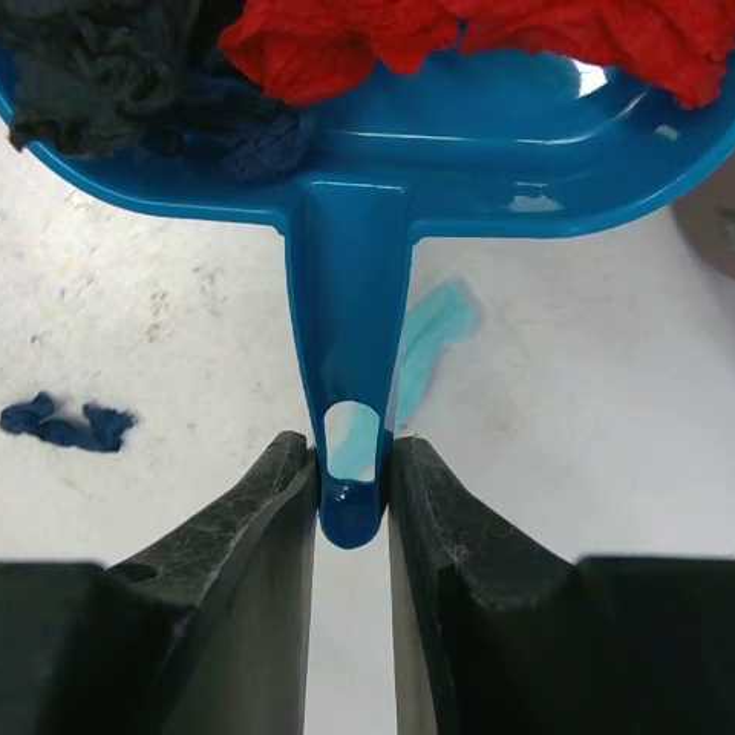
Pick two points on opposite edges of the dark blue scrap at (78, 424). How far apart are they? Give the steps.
True size ≈ 6.4 cm
Opposite edges: (7, 408), (121, 435)
Apparent size = √((121 − 7)² + (435 − 408)²) = 117 px
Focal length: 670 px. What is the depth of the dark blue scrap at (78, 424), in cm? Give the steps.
Distance = focal length × true size / apparent size = 670 × 6.4 / 117 = 36.6 cm
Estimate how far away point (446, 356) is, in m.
0.376
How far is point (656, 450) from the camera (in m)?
0.400
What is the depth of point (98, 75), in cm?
9.0
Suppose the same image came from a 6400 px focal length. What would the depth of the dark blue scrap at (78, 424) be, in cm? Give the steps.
Distance = focal length × true size / apparent size = 6400 × 6.4 / 117 = 350.1 cm
